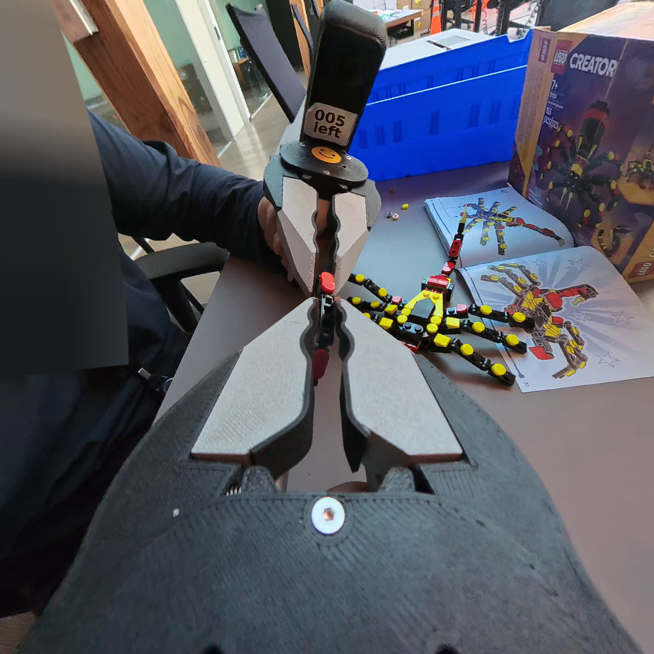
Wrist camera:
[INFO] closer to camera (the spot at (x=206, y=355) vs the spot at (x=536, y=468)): The spot at (x=536, y=468).
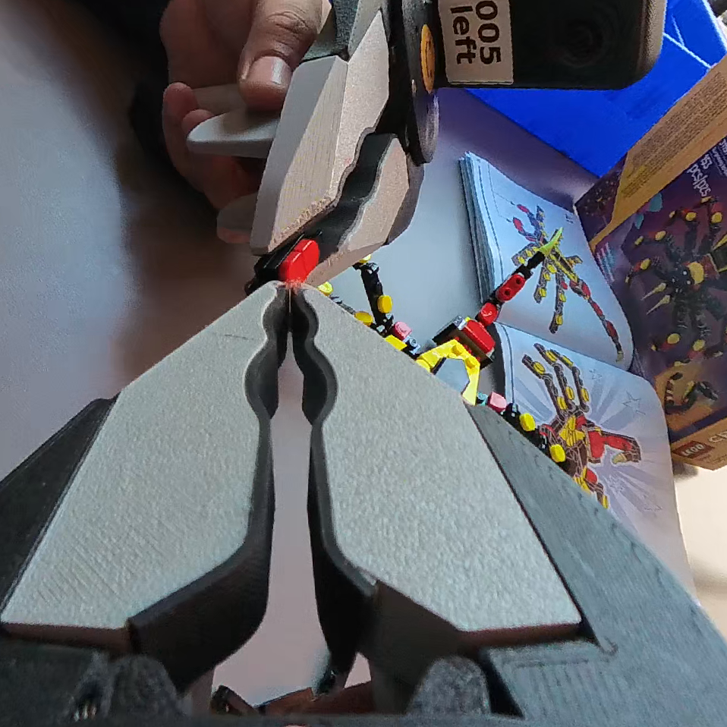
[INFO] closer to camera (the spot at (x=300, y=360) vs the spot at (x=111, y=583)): The spot at (x=111, y=583).
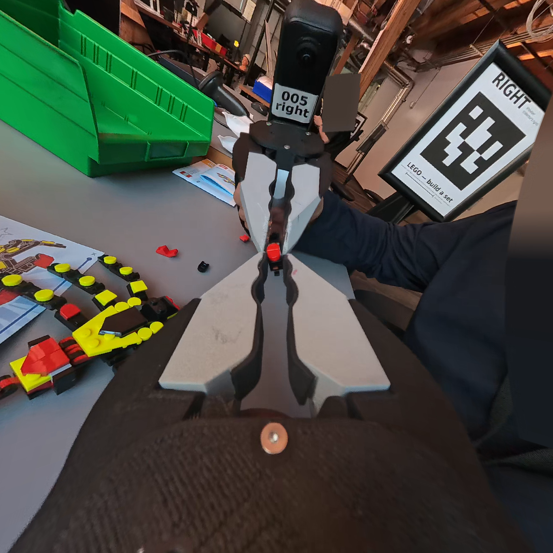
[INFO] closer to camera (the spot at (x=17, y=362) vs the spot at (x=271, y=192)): The spot at (x=17, y=362).
